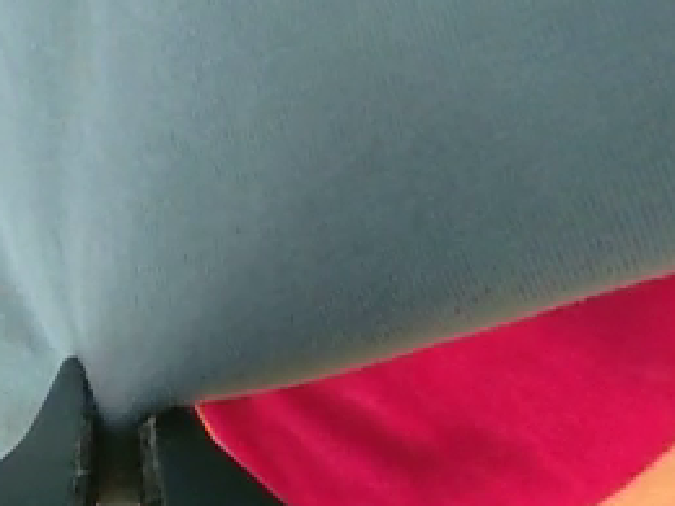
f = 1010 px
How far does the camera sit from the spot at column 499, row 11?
6.2 in
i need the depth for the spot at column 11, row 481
3.8 in
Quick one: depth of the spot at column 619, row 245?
6.0 in
